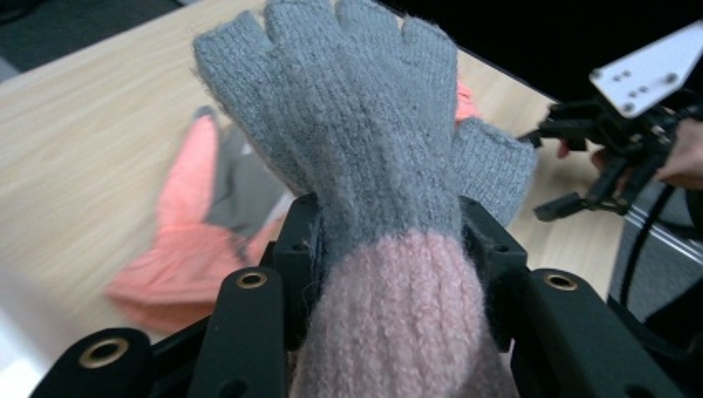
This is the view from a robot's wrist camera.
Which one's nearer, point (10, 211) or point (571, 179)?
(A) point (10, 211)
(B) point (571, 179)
(A)
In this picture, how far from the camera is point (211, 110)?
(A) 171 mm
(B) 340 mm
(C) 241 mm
(B)
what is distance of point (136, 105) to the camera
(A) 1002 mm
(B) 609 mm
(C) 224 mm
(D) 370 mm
(D)
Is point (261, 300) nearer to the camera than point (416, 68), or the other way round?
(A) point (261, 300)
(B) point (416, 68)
(A)
